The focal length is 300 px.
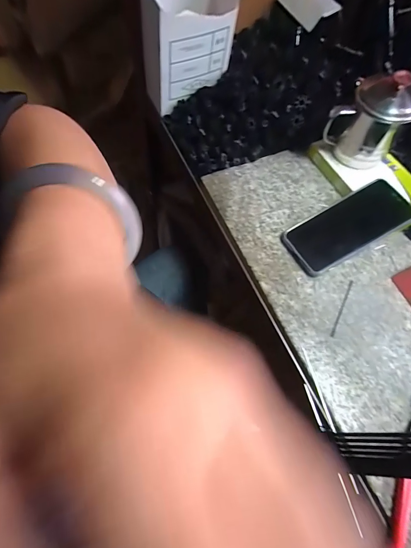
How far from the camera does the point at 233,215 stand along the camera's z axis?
0.456m

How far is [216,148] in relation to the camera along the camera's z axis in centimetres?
50.4

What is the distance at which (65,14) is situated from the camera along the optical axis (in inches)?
31.33

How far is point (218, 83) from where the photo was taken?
1.753 ft

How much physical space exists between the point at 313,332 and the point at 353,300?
71mm

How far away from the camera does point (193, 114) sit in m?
0.526

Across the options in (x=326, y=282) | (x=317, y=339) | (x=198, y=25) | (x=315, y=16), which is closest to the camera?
(x=317, y=339)

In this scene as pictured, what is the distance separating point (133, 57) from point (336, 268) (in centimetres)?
91.5

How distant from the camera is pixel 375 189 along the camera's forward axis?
455 mm

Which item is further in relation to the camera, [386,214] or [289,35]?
[289,35]

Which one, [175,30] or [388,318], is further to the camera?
[175,30]

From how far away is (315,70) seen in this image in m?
0.518

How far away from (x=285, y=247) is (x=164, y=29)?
32.6cm

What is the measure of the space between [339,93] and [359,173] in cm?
14.3

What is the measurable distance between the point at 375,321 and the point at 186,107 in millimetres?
434

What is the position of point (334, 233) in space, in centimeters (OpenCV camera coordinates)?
(16.7, -4.7, 42.9)

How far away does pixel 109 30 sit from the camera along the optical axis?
2.824 ft

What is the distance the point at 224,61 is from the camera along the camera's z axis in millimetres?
524

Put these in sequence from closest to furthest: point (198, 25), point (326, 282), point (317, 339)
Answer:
point (317, 339) → point (326, 282) → point (198, 25)

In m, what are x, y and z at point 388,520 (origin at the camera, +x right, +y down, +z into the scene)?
(0.181, 0.248, 0.288)

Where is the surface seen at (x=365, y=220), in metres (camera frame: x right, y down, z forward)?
(0.206, -0.064, 0.433)

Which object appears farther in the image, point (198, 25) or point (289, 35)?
point (289, 35)

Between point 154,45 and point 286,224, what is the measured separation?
0.310 m
